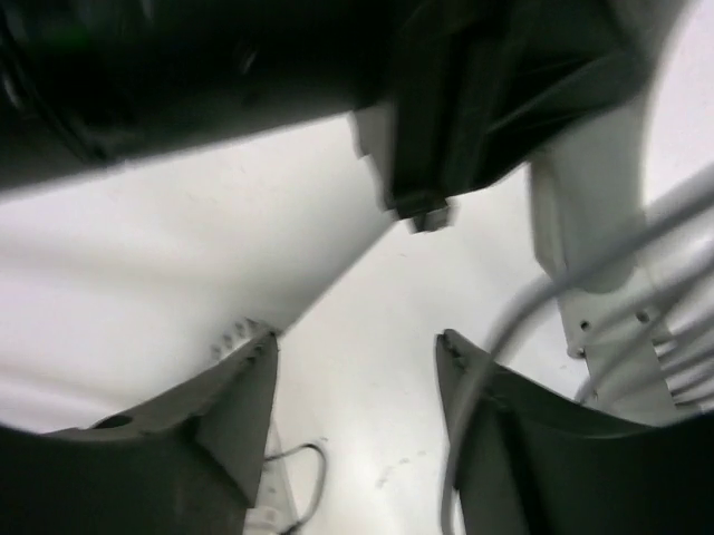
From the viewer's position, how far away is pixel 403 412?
447mm

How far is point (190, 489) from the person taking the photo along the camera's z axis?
0.229ft

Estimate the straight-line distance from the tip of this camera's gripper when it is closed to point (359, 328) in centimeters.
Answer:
39.4

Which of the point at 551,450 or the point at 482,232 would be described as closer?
the point at 551,450

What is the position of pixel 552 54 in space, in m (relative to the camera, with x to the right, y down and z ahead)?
(0.046, -0.052, 0.104)

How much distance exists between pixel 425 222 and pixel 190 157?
0.515 metres

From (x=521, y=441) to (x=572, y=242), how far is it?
0.111m

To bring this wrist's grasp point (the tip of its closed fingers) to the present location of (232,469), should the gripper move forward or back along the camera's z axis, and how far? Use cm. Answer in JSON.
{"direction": "back", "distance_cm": 5.7}

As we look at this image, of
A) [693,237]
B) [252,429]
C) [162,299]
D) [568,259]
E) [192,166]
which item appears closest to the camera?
[252,429]

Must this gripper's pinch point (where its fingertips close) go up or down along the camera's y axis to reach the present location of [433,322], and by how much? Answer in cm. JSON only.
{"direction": "down", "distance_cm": 3.3}

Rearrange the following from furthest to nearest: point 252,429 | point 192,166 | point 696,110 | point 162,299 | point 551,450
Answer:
1. point 162,299
2. point 192,166
3. point 696,110
4. point 252,429
5. point 551,450

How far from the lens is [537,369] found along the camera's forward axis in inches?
14.91

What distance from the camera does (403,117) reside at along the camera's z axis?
0.276 ft

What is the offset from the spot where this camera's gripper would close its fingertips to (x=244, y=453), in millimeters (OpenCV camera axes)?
(-25, 19, -47)

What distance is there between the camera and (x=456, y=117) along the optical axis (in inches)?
3.57

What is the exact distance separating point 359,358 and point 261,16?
1.548ft

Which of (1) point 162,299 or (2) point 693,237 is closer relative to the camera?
(2) point 693,237

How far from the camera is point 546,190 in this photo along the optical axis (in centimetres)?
15.4

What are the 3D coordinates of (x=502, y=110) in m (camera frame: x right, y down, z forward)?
(0.034, -0.038, 0.105)

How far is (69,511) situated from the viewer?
0.047 m

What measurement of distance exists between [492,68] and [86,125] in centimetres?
7.4

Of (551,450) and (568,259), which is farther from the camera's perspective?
(568,259)

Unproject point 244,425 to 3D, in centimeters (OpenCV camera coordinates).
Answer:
(-2.7, 3.6, 10.2)

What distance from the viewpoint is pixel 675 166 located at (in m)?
0.376

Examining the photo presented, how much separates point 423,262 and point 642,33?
1.345ft

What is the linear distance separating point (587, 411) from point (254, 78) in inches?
3.26

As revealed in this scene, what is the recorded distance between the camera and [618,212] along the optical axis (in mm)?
158
